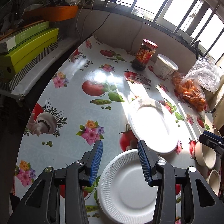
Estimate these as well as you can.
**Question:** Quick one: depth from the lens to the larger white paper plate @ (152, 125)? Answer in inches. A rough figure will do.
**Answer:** 11 in, roughly.

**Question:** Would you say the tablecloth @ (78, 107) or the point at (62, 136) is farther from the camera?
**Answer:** The more distant is the tablecloth @ (78, 107).

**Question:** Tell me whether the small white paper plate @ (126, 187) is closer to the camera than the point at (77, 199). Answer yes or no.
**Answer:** no

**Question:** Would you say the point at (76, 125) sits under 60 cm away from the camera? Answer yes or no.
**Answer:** yes

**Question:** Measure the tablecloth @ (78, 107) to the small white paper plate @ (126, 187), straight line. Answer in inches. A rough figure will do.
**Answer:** Somewhere around 8 in.

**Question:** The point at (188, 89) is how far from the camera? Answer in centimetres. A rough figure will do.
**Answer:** About 40 cm from the camera.

